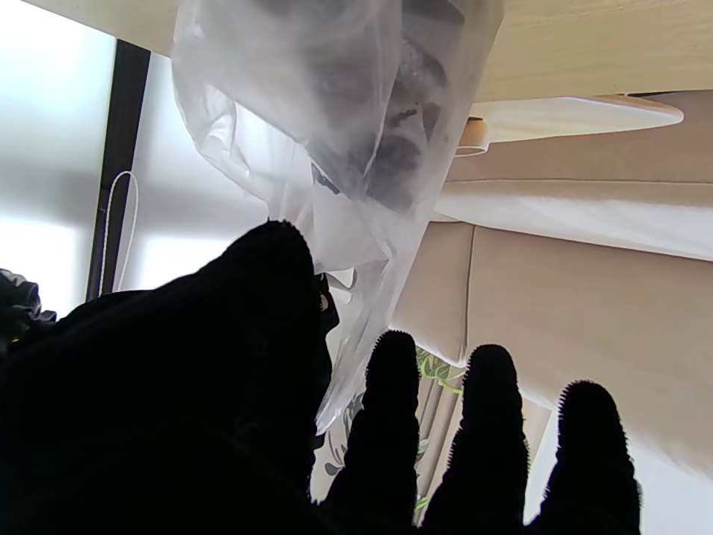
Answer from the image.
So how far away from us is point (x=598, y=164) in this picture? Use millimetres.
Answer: That's 506mm.
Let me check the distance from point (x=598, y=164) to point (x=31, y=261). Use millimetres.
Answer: I'd say 1016mm.
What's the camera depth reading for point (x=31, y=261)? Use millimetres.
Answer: It's about 795mm away.
